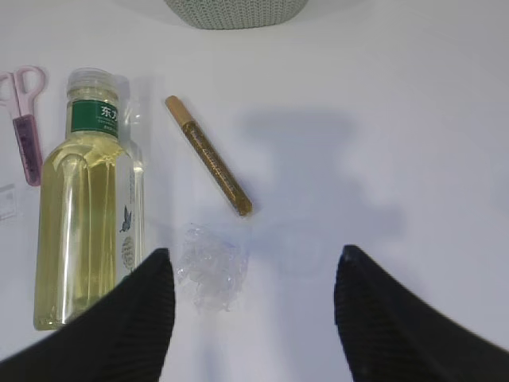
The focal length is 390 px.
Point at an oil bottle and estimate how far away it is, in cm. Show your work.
Location: (83, 200)
Edges: (39, 198), (143, 203)
Apparent size = sqrt((143 - 39)**2 + (203 - 198)**2) = 104 px
Real size ~ 8.0 cm
Depth = focal length * real size / apparent size = 390 * 8.0 / 104 = 30.0 cm
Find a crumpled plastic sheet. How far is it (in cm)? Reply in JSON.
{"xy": [211, 267], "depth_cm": 32.0}
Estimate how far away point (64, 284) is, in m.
0.267
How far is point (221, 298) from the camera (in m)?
0.313
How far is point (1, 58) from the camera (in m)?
0.390
